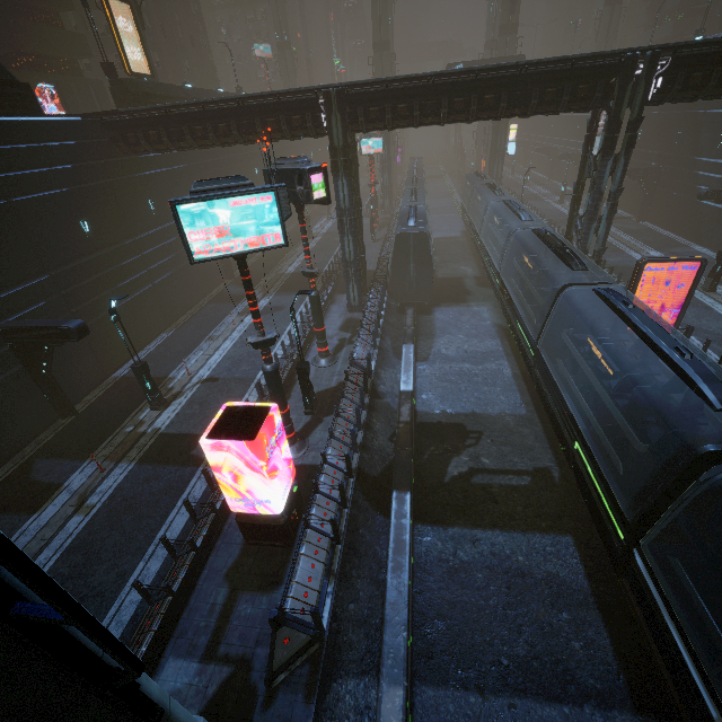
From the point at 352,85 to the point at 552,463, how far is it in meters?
19.5

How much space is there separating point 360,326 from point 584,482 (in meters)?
12.9

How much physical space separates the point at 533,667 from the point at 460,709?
2.07 meters

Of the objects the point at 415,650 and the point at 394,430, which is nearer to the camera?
the point at 415,650

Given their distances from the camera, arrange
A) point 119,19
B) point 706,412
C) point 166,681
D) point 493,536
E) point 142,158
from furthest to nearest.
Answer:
point 119,19, point 142,158, point 493,536, point 706,412, point 166,681

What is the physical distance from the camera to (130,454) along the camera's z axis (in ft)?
48.6

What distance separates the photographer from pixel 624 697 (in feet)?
27.4

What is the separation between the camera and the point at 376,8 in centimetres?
4481

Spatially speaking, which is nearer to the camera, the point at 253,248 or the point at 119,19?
the point at 253,248

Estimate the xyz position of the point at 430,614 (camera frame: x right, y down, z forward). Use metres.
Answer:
(1.94, 7.08, 10.09)

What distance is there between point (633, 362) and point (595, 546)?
593 cm

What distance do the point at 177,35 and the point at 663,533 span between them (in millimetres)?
58452

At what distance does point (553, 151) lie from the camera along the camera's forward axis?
58562 mm

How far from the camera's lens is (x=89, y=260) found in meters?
18.7

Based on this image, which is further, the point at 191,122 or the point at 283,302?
the point at 283,302

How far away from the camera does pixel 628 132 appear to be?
55.7 ft

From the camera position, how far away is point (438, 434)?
15.7m

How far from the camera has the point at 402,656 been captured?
28.7 feet

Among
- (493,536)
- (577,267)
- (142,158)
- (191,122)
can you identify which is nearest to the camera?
(493,536)

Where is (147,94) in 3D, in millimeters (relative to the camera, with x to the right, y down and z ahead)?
(-13815, -17241, 23328)

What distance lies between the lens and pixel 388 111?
683 inches

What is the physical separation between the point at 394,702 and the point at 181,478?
32.1ft

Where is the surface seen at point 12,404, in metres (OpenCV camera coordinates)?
(-14.79, 1.85, 15.34)
